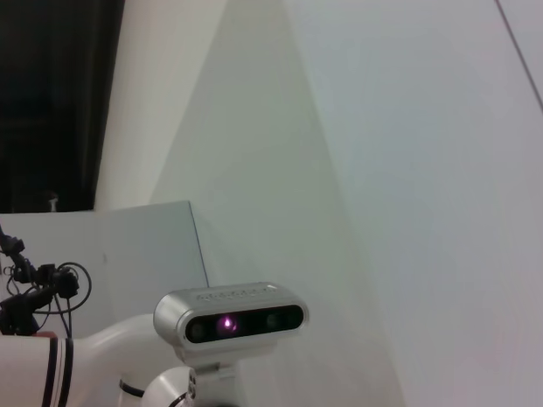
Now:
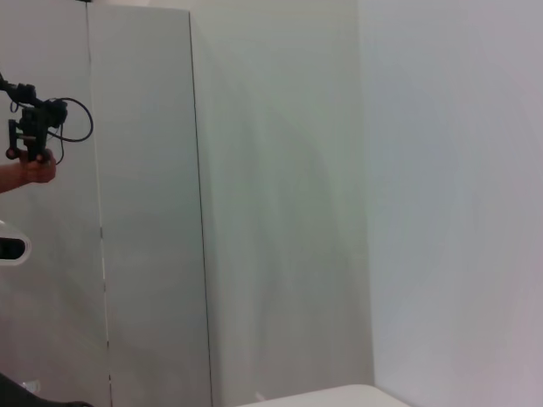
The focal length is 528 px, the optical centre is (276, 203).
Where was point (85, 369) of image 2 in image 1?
out of view
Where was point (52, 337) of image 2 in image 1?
out of view
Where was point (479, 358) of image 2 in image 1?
out of view
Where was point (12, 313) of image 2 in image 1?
out of view
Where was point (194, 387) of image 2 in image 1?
out of view
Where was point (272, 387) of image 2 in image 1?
out of view
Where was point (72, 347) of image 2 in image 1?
out of view
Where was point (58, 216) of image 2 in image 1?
out of view
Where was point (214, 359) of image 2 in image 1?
out of view
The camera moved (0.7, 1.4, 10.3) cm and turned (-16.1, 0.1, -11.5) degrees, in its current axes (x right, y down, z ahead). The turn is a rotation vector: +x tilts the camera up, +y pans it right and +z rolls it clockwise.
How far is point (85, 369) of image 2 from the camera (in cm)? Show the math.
Match in image 1: out of view, so can't triangulate
Estimated depth ≈ 151.5 cm
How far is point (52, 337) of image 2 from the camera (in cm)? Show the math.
Match in image 1: out of view, so can't triangulate
Estimated depth ≈ 149.1 cm
